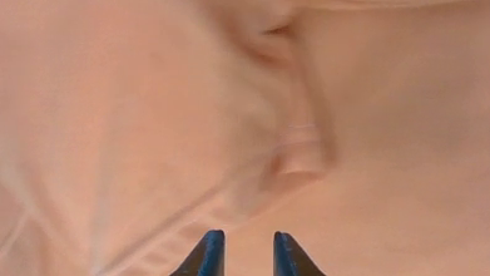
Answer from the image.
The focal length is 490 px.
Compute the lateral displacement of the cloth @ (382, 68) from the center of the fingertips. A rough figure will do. Approximately 5 cm to the right.
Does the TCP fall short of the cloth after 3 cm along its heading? yes
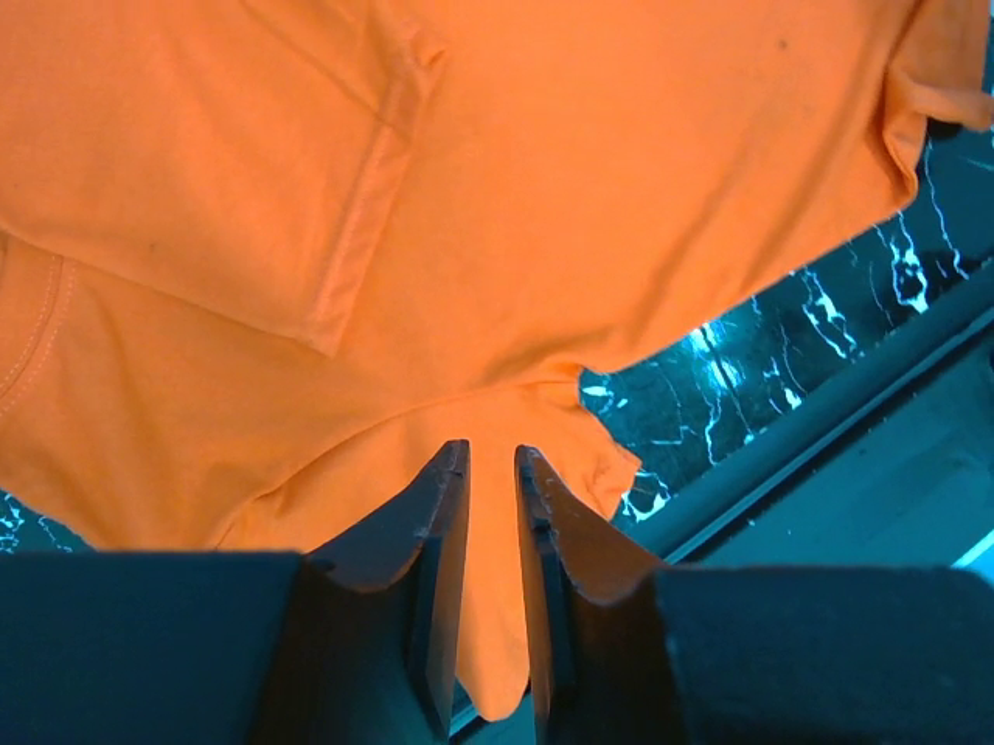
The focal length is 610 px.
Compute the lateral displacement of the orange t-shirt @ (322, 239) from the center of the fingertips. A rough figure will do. Approximately 8 cm to the left.
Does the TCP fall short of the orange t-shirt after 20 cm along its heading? no
